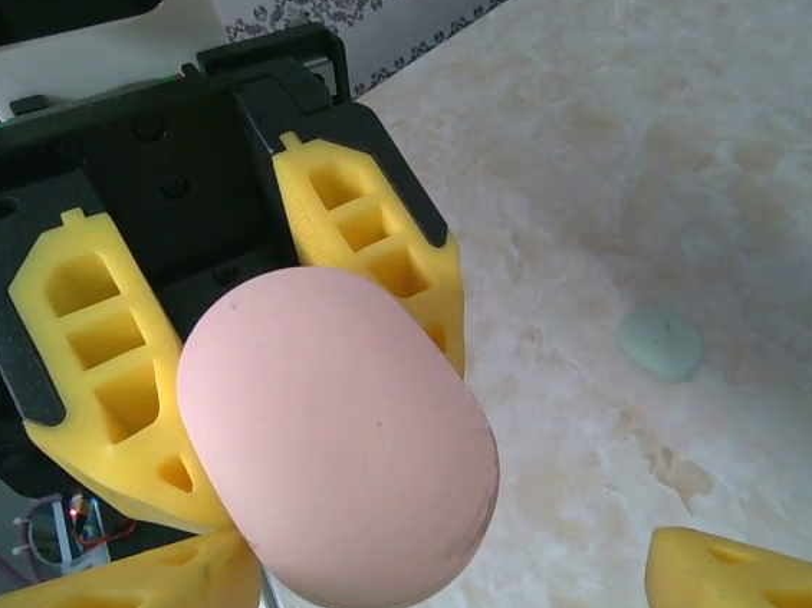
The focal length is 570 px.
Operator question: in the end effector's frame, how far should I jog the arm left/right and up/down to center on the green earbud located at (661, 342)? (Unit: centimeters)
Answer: Right: 14.4 centimeters and down: 9.5 centimeters
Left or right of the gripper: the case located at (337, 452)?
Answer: Left
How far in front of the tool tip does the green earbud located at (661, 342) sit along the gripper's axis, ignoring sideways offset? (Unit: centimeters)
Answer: 27.7 centimeters
